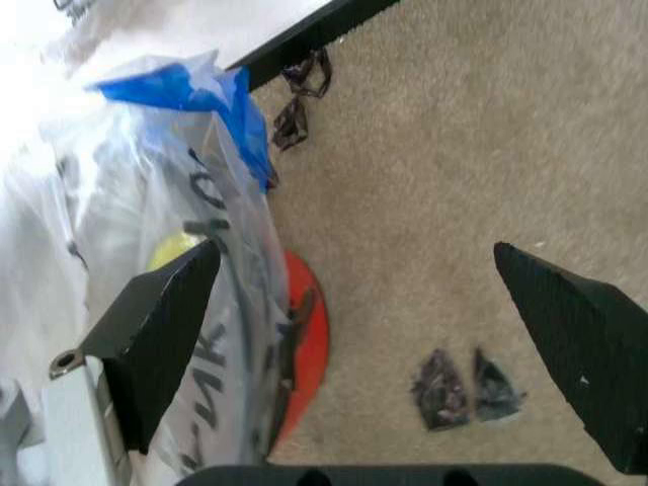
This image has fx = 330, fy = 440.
Depth of the point at (401, 336) from the viewer (inches)?
Answer: 16.0 inches.
What is the depth value of the point at (567, 54) (inches)?
Answer: I'd say 15.2 inches.
I want to know how far the point at (348, 433) is from the camera. I need it in inches.
Answer: Estimated at 16.0 inches.
What's the range from the camera to the point at (601, 269) (inches)?
Answer: Looks like 14.0 inches.
How far is the point at (455, 335) from where the picture was taken (inches)?
Answer: It's about 15.3 inches away.
From this vantage point, how far off is the point at (590, 453) (inches)?
Answer: 13.3 inches or so.
What's the camera depth reading for the point at (403, 66) (inches)?
Answer: The depth is 17.4 inches.
